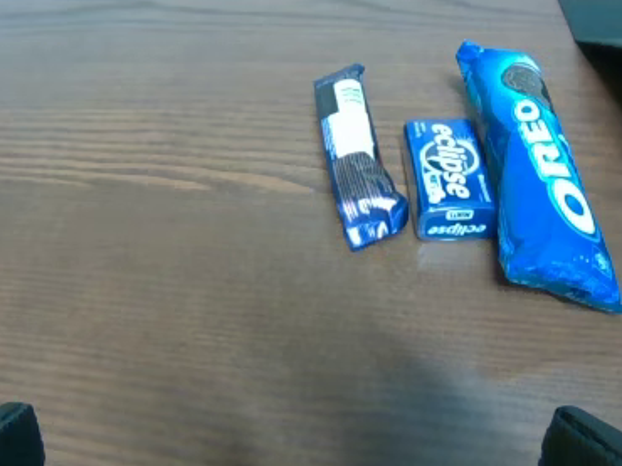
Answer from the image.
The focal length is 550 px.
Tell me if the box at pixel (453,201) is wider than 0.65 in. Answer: yes
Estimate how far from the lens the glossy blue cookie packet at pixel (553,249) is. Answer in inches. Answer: about 9.2 in
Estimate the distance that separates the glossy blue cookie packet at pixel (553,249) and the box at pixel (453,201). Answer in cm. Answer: about 5.5 cm
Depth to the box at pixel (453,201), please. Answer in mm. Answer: about 271 mm
